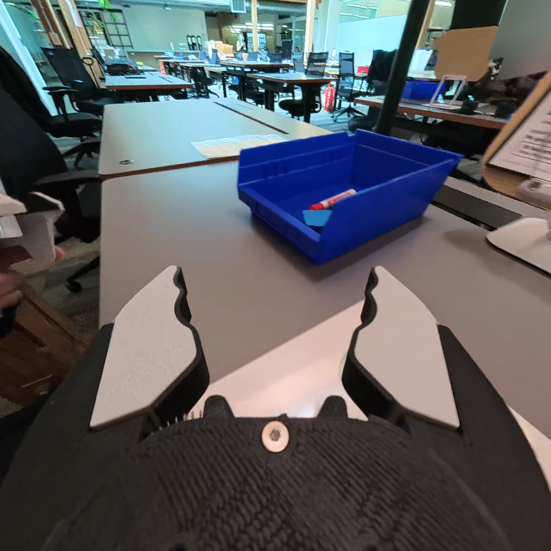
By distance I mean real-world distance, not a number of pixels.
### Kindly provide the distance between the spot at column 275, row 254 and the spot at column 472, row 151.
185.1 cm

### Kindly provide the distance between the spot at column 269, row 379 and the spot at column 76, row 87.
448.4 cm

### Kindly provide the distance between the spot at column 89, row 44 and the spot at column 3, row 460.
688.1 cm

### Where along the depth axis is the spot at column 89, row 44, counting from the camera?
434.6 cm

